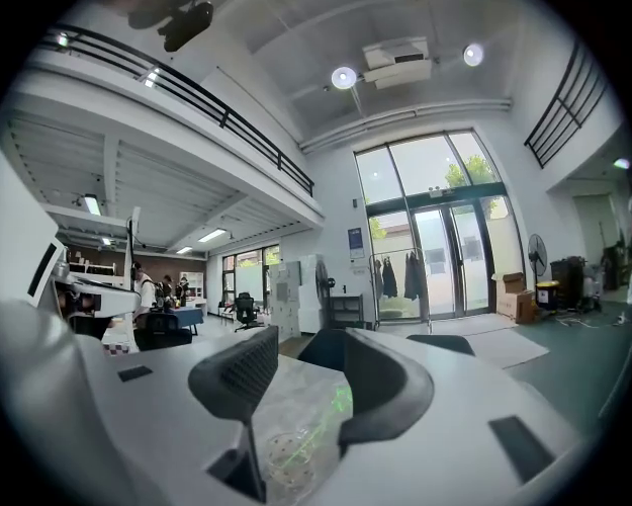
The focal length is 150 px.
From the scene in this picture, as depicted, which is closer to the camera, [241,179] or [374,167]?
[241,179]

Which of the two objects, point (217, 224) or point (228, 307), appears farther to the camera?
point (228, 307)

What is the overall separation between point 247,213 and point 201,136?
1.970m

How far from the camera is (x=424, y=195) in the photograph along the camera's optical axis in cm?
295.6

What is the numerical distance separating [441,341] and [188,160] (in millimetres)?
2410

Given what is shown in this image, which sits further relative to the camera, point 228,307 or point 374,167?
point 228,307

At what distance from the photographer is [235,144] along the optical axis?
57.77 inches

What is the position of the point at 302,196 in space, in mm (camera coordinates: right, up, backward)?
(-247, 1070, -2802)

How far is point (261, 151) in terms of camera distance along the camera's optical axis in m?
2.296

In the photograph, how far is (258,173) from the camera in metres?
1.912

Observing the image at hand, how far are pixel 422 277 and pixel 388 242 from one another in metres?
1.039

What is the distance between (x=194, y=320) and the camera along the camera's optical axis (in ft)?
9.571

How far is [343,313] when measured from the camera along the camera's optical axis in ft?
9.894

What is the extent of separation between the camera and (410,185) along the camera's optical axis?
10.324 feet

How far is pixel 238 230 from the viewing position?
397.3cm

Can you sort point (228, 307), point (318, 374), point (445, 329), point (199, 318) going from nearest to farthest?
1. point (318, 374)
2. point (445, 329)
3. point (199, 318)
4. point (228, 307)

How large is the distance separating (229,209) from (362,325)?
10.166 ft

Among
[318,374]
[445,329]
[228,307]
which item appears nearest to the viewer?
[318,374]

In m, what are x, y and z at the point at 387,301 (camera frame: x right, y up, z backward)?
(1.571, -1.045, -3.093)

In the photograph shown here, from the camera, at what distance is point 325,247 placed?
11.771ft

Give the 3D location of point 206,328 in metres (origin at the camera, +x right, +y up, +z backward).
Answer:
(-3.204, -2.228, -3.628)

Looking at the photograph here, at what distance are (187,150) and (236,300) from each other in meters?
3.561

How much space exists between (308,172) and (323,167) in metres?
0.443
